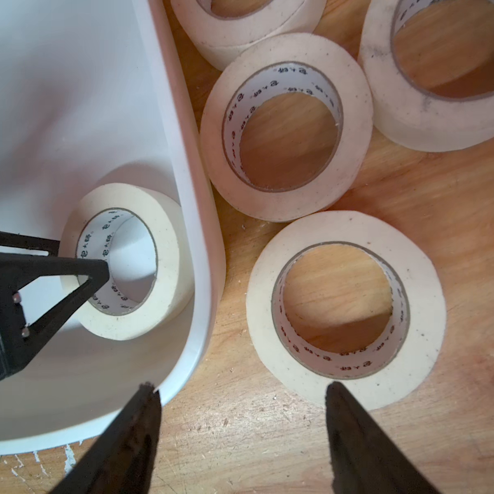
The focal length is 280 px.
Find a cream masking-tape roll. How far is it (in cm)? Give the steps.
Position in the image: (305, 64)
Edges: (208, 97), (364, 156)
Apparent span = √((364 − 208)² + (156 − 97)²) = 167 px
True span ≈ 11.2 cm
Distance from the camera = focal length × true span ÷ apparent span = 280 × 11.2 ÷ 167 = 18.8 cm
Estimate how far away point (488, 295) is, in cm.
17.9
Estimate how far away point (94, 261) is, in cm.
22.3
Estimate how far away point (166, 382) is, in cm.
14.3
